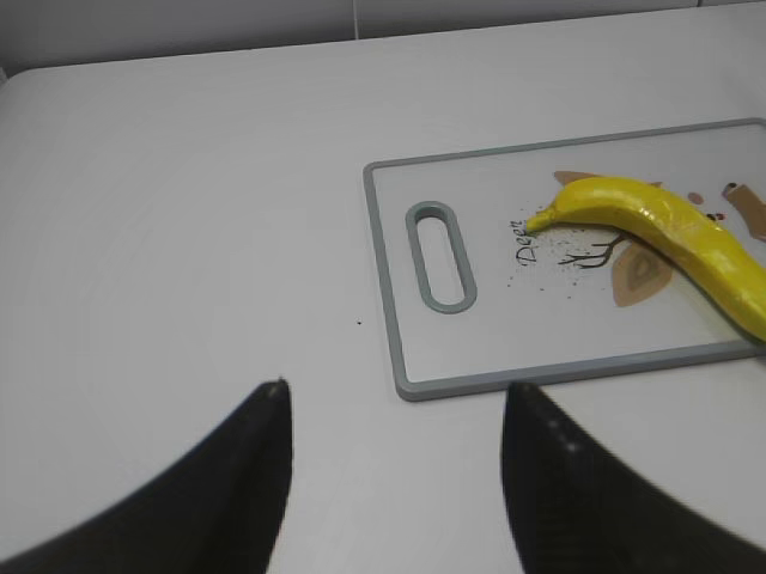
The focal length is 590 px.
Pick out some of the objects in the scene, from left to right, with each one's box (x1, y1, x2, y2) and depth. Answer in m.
1. gray cutting board: [365, 120, 766, 401], 0.406 m
2. yellow banana: [527, 177, 766, 341], 0.396 m

